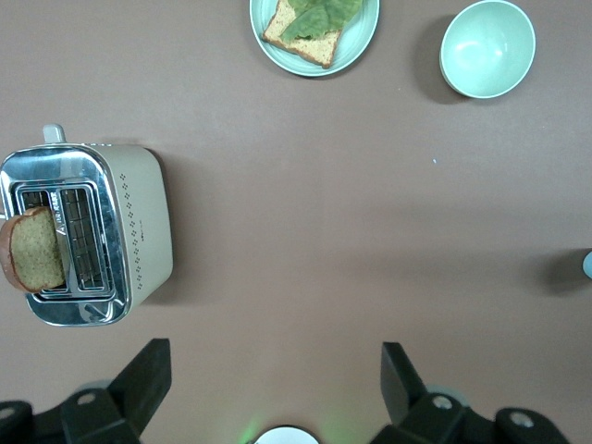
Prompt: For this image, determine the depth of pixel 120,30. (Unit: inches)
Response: Roughly 23.0 in

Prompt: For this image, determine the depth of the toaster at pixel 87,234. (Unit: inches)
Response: Roughly 18.9 in

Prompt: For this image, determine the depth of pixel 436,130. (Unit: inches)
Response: Roughly 23.5 in

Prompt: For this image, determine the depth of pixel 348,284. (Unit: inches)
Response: Roughly 25.9 in

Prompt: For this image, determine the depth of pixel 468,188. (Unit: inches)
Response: Roughly 24.2 in

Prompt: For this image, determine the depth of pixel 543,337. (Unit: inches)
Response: Roughly 26.1 in

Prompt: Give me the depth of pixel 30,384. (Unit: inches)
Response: Roughly 28.6 in

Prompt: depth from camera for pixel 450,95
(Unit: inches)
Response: Roughly 23.1 in

